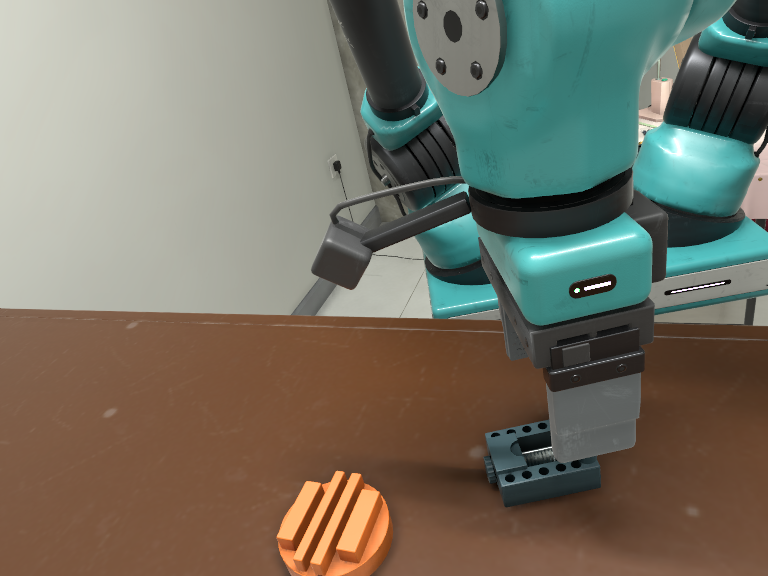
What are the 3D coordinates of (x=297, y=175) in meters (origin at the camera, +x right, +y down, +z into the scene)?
(-0.344, -0.447, 2.383)

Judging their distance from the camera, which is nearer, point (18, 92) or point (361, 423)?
point (361, 423)

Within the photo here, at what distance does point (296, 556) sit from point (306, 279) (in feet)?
7.091

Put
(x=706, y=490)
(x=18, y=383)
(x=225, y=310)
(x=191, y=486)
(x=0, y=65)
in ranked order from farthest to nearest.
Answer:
(x=225, y=310) > (x=0, y=65) > (x=18, y=383) > (x=191, y=486) > (x=706, y=490)

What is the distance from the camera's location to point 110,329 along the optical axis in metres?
0.618

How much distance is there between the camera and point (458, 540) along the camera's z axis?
32.6 centimetres

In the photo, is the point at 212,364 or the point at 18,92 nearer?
the point at 212,364

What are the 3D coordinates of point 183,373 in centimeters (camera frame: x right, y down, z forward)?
(-17.4, 7.4, 52.1)

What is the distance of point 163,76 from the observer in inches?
67.21

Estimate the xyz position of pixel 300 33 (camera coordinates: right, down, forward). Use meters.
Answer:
(-0.334, -1.019, 2.402)

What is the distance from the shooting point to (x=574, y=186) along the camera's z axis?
0.228 m

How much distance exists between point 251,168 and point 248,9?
548 mm

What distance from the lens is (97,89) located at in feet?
4.916

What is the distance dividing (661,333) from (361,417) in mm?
226

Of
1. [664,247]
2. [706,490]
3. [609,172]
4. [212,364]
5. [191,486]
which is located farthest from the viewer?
[212,364]

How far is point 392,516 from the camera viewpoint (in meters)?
0.349

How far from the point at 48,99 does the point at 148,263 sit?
0.476 metres

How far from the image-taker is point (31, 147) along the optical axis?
1.335 meters

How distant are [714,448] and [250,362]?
34.9cm

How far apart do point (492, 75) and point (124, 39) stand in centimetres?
165.2

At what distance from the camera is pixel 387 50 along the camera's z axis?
66.3 centimetres

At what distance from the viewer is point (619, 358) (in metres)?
0.254

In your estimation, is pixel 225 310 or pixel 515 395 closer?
pixel 515 395
